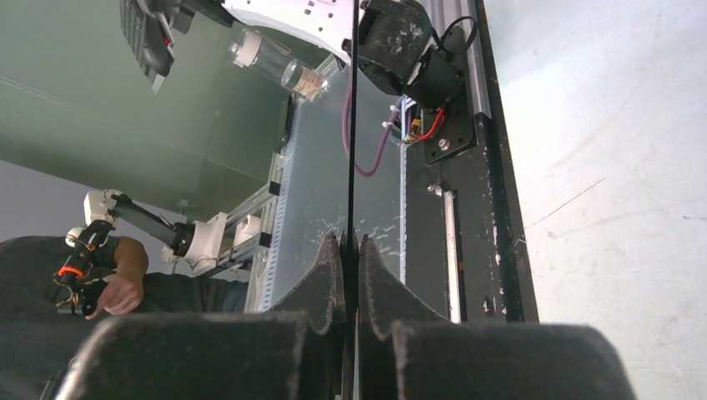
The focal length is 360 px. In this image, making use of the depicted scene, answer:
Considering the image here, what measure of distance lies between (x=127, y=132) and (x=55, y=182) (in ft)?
1.859

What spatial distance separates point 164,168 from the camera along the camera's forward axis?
163.3 centimetres

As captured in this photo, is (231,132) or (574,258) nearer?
(574,258)

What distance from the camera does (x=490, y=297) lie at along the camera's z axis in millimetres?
333

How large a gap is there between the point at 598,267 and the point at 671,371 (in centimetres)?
7.6

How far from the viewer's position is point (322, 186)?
66.4 centimetres

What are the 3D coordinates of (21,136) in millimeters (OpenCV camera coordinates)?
(-1342, -256, 1424)

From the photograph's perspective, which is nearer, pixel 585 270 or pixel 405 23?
pixel 585 270

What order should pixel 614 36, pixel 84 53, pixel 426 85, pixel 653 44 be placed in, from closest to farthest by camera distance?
pixel 653 44 → pixel 614 36 → pixel 426 85 → pixel 84 53

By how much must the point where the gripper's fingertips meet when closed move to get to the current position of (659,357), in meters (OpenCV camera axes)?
(0.197, 0.085, 0.081)

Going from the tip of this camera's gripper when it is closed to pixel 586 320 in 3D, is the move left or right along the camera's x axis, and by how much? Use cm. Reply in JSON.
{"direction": "right", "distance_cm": 17.5}

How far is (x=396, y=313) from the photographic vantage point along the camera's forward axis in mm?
73

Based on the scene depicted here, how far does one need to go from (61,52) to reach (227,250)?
0.888 metres

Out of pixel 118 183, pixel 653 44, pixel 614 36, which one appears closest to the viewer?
pixel 653 44

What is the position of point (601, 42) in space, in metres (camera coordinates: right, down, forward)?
(0.228, -0.146, 0.330)

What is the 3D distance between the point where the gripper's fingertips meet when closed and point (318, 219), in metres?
0.491

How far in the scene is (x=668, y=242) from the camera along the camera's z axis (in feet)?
0.805

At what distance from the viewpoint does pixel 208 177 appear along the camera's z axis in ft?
5.544

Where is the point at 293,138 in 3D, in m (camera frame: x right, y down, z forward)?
(-0.149, -0.146, 0.856)

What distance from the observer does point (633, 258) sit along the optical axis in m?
0.258

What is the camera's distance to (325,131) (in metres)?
0.733

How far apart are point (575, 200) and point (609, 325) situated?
4.00 inches

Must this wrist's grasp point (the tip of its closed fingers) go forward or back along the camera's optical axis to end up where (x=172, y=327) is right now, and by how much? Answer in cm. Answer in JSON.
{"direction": "back", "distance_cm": 11.7}

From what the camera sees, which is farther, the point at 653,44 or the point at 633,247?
the point at 653,44

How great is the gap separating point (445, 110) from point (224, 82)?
3.474 ft

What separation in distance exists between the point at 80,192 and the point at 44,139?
0.345 meters

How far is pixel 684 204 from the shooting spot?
0.245 meters
